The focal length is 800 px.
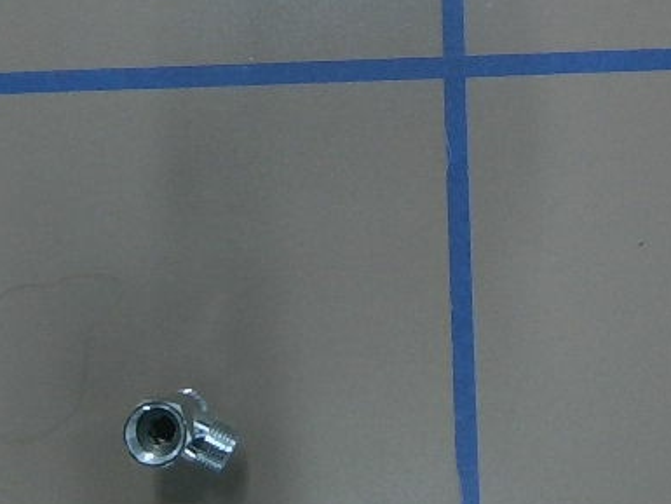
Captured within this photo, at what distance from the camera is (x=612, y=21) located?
1.223 feet

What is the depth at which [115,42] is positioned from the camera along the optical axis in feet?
1.218

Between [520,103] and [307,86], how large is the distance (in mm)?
99

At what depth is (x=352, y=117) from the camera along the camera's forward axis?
0.371 metres

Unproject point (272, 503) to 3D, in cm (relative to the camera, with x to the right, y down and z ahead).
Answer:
(-2.8, 11.3, 36.5)

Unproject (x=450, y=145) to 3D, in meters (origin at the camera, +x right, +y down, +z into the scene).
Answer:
(0.053, -0.049, 0.371)

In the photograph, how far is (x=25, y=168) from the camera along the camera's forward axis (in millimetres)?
369

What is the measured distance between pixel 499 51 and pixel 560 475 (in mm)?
197

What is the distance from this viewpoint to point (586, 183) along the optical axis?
37.1 cm

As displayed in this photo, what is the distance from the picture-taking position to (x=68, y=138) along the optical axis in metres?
0.370

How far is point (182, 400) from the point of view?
36.4 centimetres

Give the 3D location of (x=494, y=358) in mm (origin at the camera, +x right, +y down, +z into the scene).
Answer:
(73, 49, 368)

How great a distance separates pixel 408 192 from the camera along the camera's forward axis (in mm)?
370

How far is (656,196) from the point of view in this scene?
1.216 ft

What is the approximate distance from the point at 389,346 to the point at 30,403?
0.539 ft

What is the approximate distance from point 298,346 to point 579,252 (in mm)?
136

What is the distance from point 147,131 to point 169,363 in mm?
107

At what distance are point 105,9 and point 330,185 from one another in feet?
0.435
